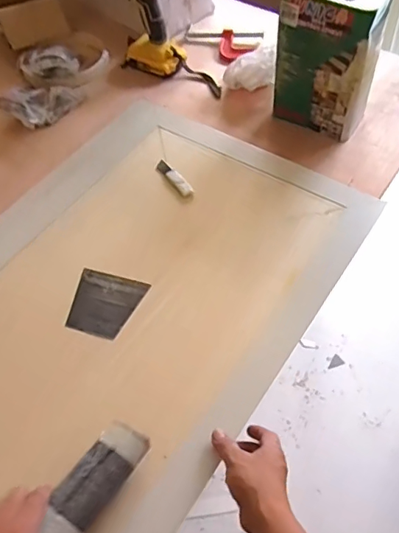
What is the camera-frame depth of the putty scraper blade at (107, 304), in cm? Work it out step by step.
Opposite edges: (80, 276), (145, 296)
Actual span across the view ≈ 9.6 cm
Span in the image = √((145 − 80)² + (296 − 276)²) = 68 px
Focal length ≈ 480 px
Depth = focal length × actual span / span in the image = 480 × 9.6 / 68 = 67.8 cm
